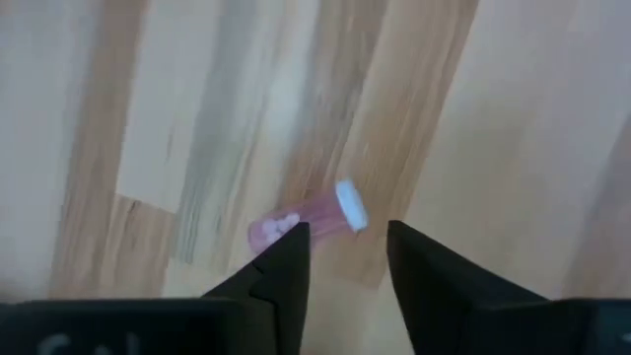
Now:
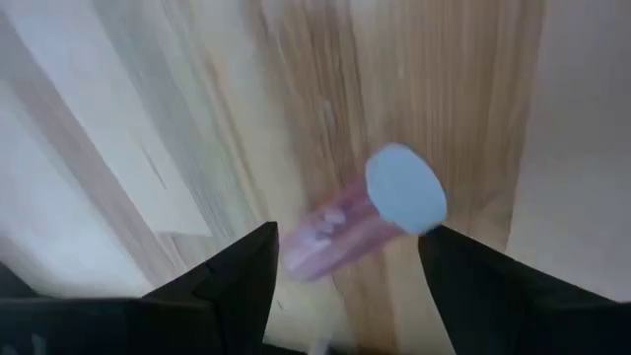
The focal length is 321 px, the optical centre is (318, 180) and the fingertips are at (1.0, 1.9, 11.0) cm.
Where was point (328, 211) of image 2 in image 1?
[291, 212]
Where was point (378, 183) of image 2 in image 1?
[343, 198]
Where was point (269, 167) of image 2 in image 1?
[264, 172]
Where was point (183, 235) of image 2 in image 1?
[147, 205]
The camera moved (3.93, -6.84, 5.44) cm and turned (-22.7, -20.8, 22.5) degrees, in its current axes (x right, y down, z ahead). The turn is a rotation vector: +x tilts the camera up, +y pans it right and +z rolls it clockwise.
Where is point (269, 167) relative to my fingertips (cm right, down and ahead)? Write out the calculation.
Same point in image 1: (264, 172)
Lens distortion: small
Without the rotation = (264, 172) rotated by (22.7, 20.8, -22.5) degrees = (355, 38)
Shift in y = 38 − 167 = -129 px
Pixels from centre = 38 − 180 = -142 px
Depth = (focal length × move down − pixels from centre × move ahead) / shift = (321 × (-6.84) − (-142) × 5.44) / (-129) = (-2195.64 − (-772.48)) / (-129) = -1423.16 / (-129) = 11.0 cm
Right of the camera = (x − centre x) × depth / focal length = (269 − 318) × 11.0 / 321 = -1.7 cm
Down from the camera = (y − centre y) × depth / focal length = (167 − 180) × 11.0 / 321 = -0.4 cm
From the fingertips = (right, down, depth) − fingertips = (-1.7, -0.4, 11.0) − (1.0, 1.9, 11.0) = (-2.7, -2.3, 0.0) cm
Between the fingers? no
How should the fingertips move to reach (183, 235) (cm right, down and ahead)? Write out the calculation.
Same point in image 1: (147, 205)
Lens distortion: small
Without the rotation = (147, 205) rotated by (22.7, 20.8, -22.5) degrees = (270, 118)
Shift in y = 118 − 235 = -117 px
Pixels from centre = 118 − 180 = -62 px
Depth = (focal length × move down − pixels from centre × move ahead) / shift = (321 × (-6.84) − (-62) × 5.44) / (-117) = (-2195.64 − (-337.28)) / (-117) = -1858.36 / (-117) = 15.9 cm
Right of the camera = (x − centre x) × depth / focal length = (183 − 318) × 15.9 / 321 = -6.7 cm
Down from the camera = (y − centre y) × depth / focal length = (235 − 180) × 15.9 / 321 = 2.7 cm
From the fingertips = (right, down, depth) − fingertips = (-6.7, 2.7, 15.9) − (1.0, 1.9, 11.0) = (-7.7, 0.8, 4.9) cm
Between the fingers? no
